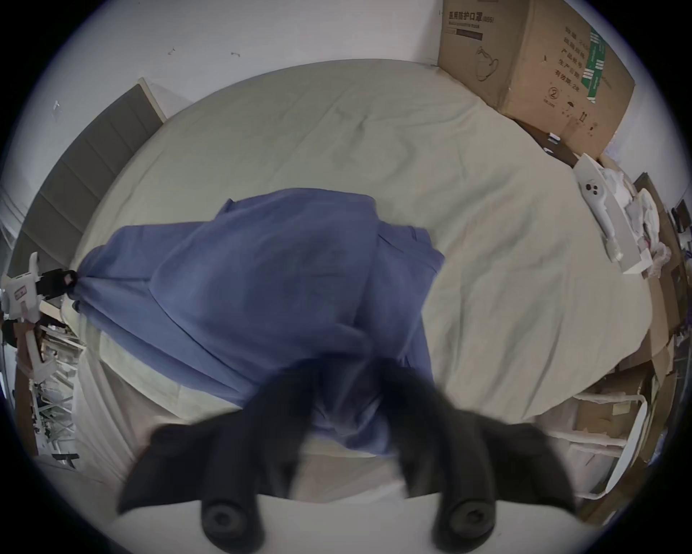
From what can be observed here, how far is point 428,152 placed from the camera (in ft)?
0.73

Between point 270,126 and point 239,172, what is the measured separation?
131 mm

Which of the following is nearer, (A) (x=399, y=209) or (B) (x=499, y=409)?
(B) (x=499, y=409)

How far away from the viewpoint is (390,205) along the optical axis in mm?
192

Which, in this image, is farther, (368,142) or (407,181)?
(368,142)

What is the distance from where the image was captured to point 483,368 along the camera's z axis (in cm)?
13.0

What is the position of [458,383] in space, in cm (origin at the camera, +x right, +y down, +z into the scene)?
(8.7, 8.1, 12.8)

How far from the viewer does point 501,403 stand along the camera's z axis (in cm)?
11.6

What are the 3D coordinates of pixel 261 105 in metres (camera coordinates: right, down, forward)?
(-0.197, -0.401, 0.342)

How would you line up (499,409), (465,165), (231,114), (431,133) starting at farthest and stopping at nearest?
1. (231,114)
2. (431,133)
3. (465,165)
4. (499,409)

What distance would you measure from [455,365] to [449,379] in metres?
0.01

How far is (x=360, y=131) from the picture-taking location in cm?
24.8

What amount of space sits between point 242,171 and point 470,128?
0.38 m

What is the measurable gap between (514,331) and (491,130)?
37.4cm

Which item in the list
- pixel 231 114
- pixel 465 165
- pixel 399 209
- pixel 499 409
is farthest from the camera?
pixel 231 114

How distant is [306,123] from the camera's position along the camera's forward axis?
0.890ft

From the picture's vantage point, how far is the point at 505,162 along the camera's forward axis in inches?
8.58

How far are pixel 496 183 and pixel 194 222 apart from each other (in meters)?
0.39

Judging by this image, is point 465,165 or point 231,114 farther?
point 231,114

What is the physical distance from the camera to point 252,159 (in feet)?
0.80

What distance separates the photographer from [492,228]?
17.5 cm

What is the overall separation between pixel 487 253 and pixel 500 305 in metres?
0.05

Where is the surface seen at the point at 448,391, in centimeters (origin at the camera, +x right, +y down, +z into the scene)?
(7.7, 8.6, 12.7)
